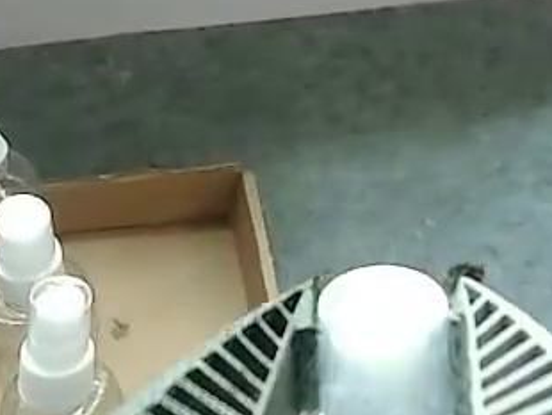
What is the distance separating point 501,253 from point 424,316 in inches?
13.15

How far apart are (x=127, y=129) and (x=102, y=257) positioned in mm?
83

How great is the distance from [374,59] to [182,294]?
204mm

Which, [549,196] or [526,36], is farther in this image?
[526,36]

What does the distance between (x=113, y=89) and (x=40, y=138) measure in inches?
2.01

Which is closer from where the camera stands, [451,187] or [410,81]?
[451,187]

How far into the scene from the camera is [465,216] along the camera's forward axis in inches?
17.76

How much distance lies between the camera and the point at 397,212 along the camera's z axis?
44.8cm

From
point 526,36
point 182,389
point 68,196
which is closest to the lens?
point 182,389

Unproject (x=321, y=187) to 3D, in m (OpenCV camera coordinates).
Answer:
(0.026, -0.011, 0.451)

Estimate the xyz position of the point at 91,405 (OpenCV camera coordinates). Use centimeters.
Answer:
(-6.1, 6.6, 27.8)

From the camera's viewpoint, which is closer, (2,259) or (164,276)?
(2,259)

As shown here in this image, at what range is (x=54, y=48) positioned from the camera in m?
0.48

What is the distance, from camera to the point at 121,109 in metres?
0.47

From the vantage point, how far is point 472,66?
1.693 feet

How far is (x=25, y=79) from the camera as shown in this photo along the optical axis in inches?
18.51

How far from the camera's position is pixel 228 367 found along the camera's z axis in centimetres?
11.6

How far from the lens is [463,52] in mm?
522

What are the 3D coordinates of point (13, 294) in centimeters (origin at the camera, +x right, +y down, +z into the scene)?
(-8.8, 2.9, 28.1)

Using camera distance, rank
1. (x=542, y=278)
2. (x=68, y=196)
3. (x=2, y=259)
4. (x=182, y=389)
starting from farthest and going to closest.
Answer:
(x=542, y=278), (x=68, y=196), (x=2, y=259), (x=182, y=389)

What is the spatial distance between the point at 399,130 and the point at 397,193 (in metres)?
0.05

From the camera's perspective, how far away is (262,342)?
12.5cm
